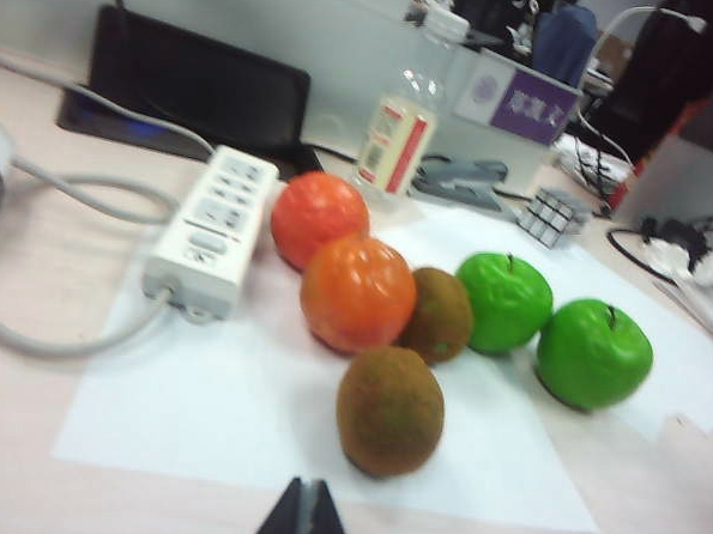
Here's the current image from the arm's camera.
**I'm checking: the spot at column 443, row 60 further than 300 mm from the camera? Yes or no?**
Yes.

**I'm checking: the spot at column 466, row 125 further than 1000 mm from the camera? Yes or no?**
No.

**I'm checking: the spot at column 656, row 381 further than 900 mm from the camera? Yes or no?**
No.

